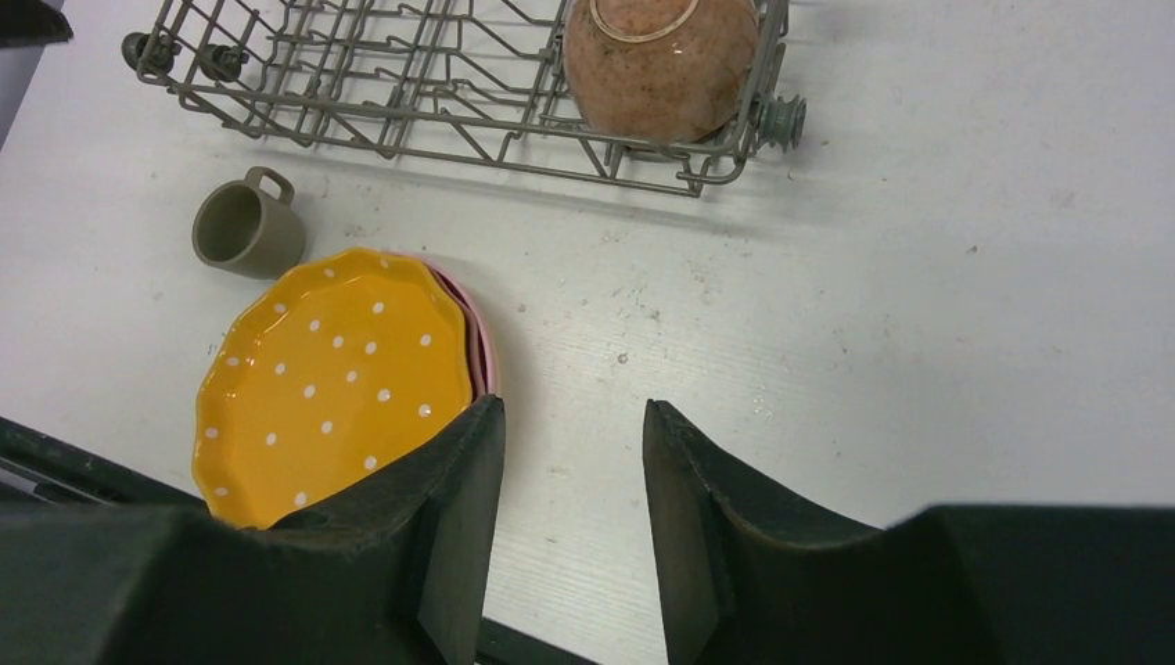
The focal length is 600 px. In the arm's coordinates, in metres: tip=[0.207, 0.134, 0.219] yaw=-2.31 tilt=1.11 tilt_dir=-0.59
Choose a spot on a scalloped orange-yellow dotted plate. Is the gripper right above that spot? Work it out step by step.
Scalloped orange-yellow dotted plate: pixel (336, 381)
Spot straight below the gripper: (686, 436)
Error right in the picture ≈ -0.213 m
Error up in the picture ≈ 0.035 m
Picture right, in the arm's axes = (cos(yaw), sin(yaw)) = (cos(-2.31), sin(-2.31)) = (-0.674, -0.739)
Picture up, in the arm's axes = (-sin(yaw), cos(yaw)) = (0.739, -0.674)
Move = error right · picture right + error up · picture up = -0.213 · (-0.674, -0.739) + 0.035 · (0.739, -0.674) = (0.169, 0.134) m
New position = tip + move = (0.207, 0.134) + (0.169, 0.134) = (0.376, 0.268) m
Length of the move = √(0.169² + 0.134²) = 0.216 m
Lined up (within 0.02 m)? 0.216 ≥ 0.02, so no
